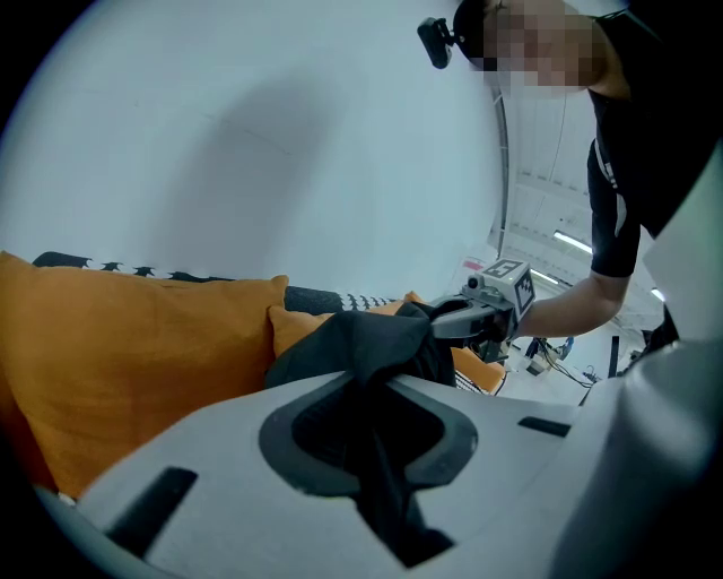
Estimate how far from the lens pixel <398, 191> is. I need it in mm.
565
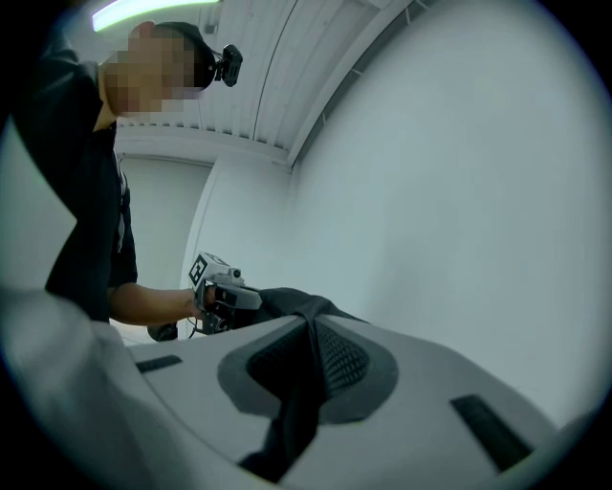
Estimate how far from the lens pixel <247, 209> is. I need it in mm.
1504
